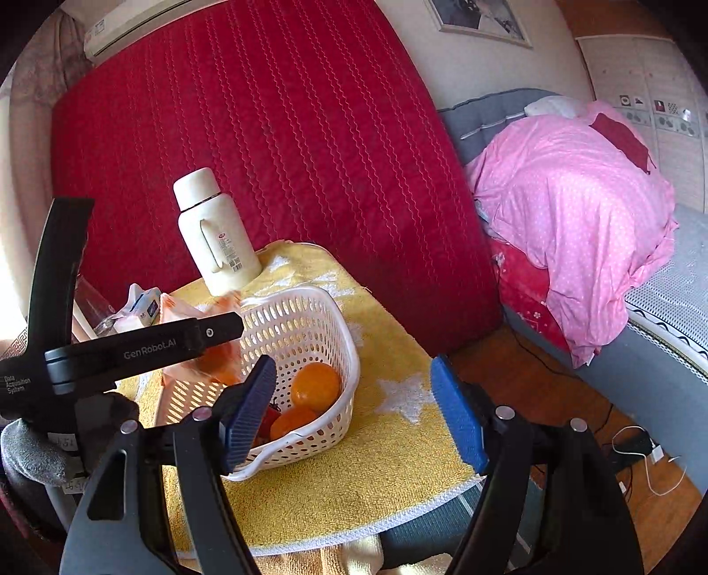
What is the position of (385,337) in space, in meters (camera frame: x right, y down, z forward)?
(0.036, 0.050, 0.282)

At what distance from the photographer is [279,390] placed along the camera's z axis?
0.803 ft

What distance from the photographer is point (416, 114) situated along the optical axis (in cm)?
90.6

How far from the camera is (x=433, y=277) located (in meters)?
1.017

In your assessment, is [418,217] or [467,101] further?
[467,101]

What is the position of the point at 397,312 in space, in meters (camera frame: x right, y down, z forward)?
(0.177, 0.082, 1.014)

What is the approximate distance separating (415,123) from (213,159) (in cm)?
77.4

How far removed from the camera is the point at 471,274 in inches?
41.22

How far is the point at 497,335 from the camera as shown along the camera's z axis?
43.19 inches

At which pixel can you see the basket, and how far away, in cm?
(309,309), 25.7 cm

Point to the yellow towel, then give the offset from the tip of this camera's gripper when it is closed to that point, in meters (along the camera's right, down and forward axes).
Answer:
[398, 464], offset (0.032, 0.083, 0.028)

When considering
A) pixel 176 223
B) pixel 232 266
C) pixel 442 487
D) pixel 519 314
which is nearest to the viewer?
pixel 442 487

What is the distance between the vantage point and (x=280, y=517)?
5.18 inches

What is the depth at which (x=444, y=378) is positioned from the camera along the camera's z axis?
0.099 m

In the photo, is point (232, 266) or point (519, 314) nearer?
point (232, 266)

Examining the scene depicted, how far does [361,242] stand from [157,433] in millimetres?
914

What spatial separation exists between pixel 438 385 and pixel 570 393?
102.7 centimetres

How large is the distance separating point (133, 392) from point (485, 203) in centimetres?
131.5

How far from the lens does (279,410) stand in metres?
0.223
